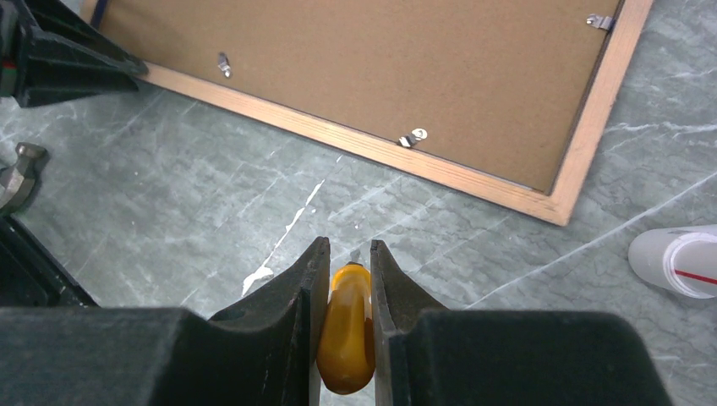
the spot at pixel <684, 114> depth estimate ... 0.230m
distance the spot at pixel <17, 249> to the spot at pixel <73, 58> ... 0.219m
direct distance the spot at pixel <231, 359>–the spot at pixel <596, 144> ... 0.258m
